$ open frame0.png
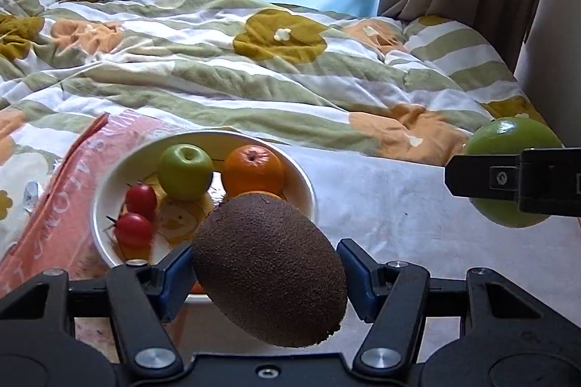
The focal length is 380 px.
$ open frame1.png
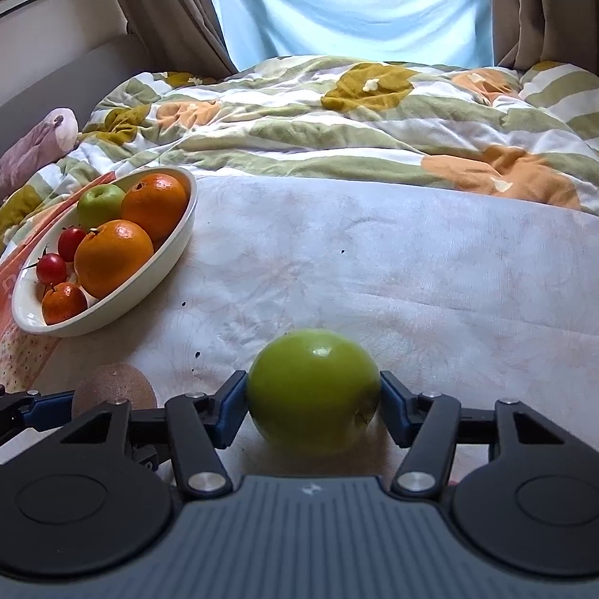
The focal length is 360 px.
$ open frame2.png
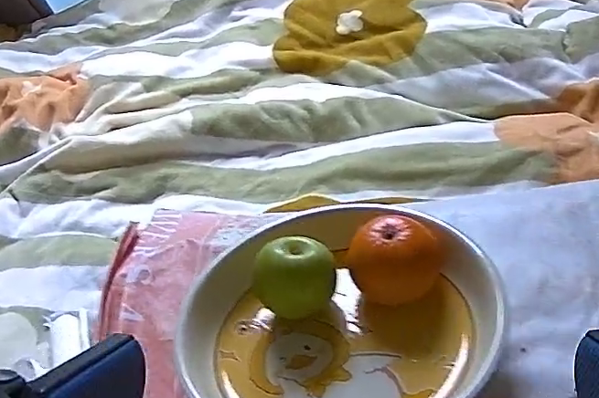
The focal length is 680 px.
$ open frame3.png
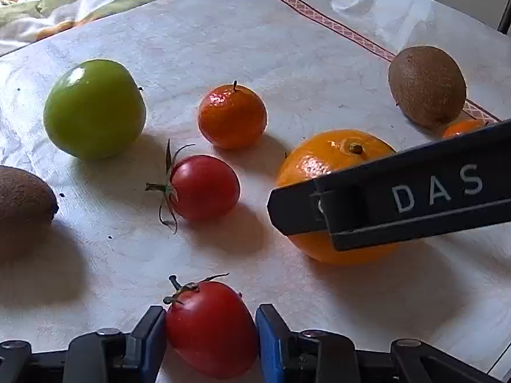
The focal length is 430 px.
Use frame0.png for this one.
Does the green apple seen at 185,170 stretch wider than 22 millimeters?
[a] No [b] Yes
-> b
